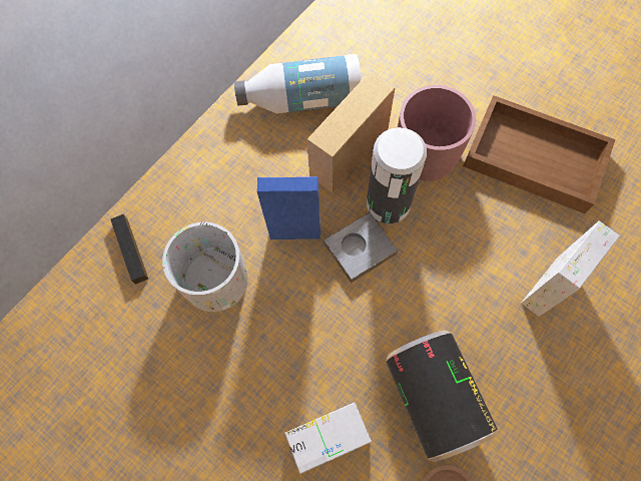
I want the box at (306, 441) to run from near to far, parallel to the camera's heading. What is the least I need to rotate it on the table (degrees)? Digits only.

70

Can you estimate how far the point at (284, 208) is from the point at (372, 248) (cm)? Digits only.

12

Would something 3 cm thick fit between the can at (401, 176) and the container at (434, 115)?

No

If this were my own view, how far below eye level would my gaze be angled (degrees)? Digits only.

69

